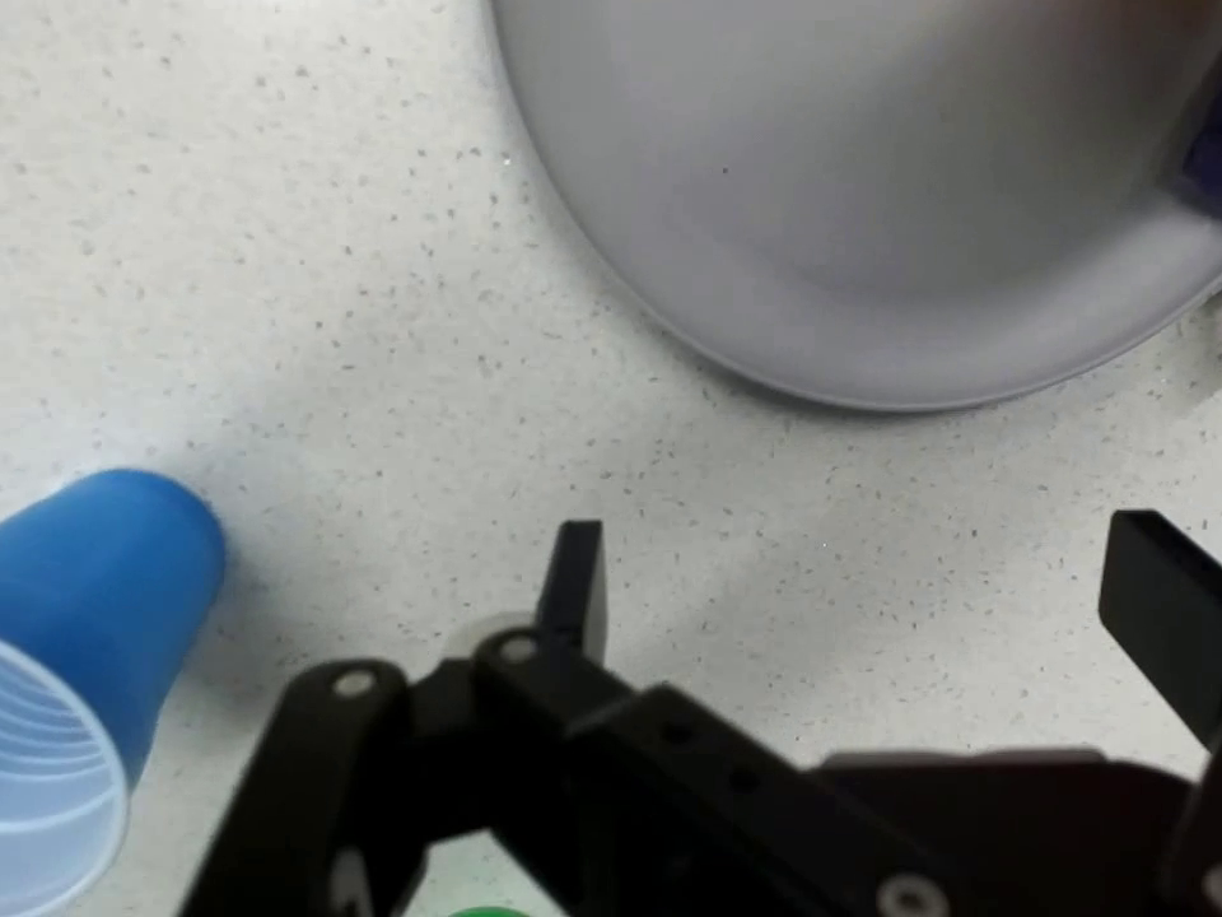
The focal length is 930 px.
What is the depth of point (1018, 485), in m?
0.343
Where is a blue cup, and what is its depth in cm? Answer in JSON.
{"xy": [24, 638], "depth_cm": 20.6}
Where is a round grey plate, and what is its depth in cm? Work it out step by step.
Position in the image: (861, 180)
Edges: (568, 205), (1193, 205)
Apparent span = 1193 - 568 = 625 px
Actual span ≈ 20.0 cm
Distance from the camera = focal length · actual span / apparent span = 930 · 20.0 / 625 = 29.8 cm
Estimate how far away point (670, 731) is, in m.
0.091
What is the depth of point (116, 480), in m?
0.298
